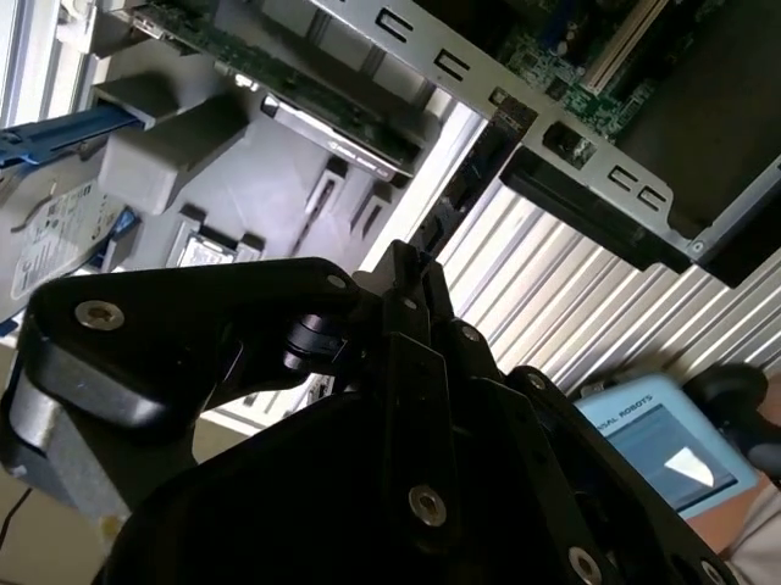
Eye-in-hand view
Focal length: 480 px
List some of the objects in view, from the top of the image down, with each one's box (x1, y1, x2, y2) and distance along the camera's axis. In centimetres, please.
1. green circuit board: [134, 0, 417, 165], 24.5 cm
2. green circuit board: [498, 0, 726, 141], 30.3 cm
3. open metal computer case: [0, 0, 781, 388], 17.7 cm
4. blue plastic bracket: [0, 105, 142, 169], 21.9 cm

